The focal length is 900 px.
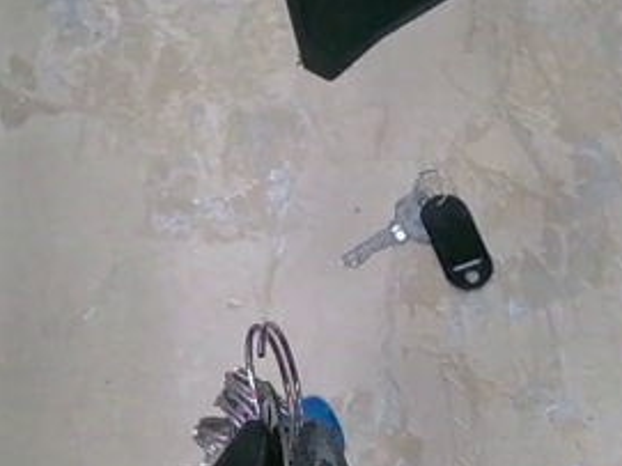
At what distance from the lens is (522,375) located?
14.85 inches

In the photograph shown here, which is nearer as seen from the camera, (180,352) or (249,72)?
(180,352)

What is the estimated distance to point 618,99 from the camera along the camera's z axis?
0.419 m

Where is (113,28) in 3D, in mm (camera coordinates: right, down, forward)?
(-108, -111, 503)

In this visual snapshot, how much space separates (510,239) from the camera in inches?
15.86

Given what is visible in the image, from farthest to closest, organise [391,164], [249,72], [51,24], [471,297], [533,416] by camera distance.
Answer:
1. [51,24]
2. [249,72]
3. [391,164]
4. [471,297]
5. [533,416]

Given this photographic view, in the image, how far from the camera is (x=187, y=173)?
17.91 inches

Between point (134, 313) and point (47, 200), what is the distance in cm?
8.4

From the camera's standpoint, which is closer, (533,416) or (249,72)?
(533,416)

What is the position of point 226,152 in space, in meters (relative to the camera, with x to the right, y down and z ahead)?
(-0.042, -0.040, 0.455)

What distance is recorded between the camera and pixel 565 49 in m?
0.436

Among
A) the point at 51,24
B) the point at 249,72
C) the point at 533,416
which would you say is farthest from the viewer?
the point at 51,24

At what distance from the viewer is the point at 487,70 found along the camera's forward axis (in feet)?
1.445

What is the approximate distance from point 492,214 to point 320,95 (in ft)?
0.358

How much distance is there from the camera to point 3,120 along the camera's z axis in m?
0.495

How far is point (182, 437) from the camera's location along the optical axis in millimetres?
400

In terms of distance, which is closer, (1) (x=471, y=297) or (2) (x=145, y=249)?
(1) (x=471, y=297)

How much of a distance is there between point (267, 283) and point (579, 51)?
187 mm

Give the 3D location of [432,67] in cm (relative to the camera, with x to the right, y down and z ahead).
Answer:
(6.0, -8.1, 44.7)

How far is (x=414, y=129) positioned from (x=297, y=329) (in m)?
0.113

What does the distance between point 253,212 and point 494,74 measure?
0.443 feet

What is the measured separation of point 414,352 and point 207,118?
0.544ft

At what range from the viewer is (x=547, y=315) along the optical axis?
38.5cm
